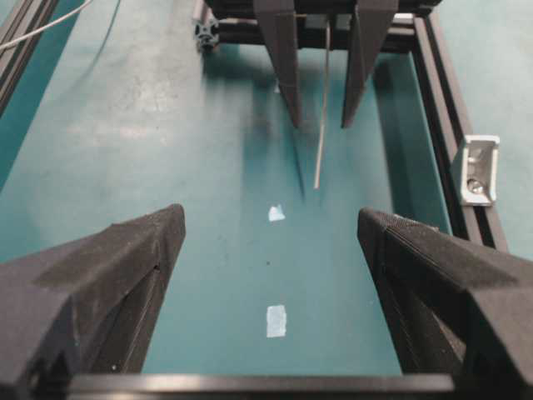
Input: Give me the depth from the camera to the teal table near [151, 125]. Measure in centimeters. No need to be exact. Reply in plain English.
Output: The estimated depth of the teal table from the camera is 38 cm.
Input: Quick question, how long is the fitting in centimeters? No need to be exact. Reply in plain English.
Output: The real-world length of the fitting comes to approximately 4 cm.
